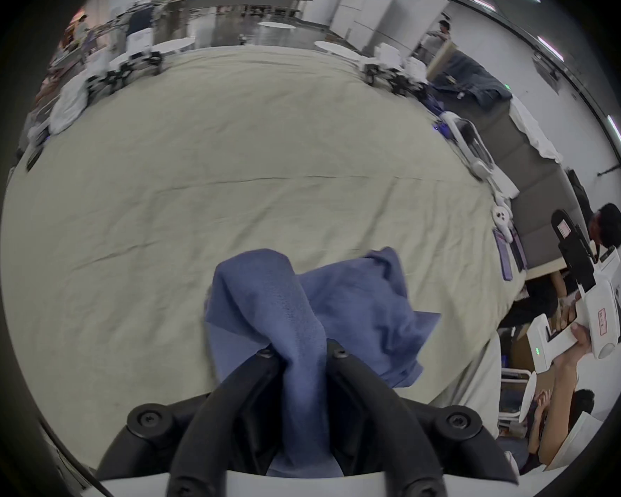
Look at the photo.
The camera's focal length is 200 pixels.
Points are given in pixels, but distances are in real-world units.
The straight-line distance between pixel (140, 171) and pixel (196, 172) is 10 cm.
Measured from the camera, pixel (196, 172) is 25 cm away.
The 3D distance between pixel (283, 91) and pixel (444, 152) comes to 52 cm.
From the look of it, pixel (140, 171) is 22 cm from the camera.
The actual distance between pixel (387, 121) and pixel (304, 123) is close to 27 cm.
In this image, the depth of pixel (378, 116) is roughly 45 cm.
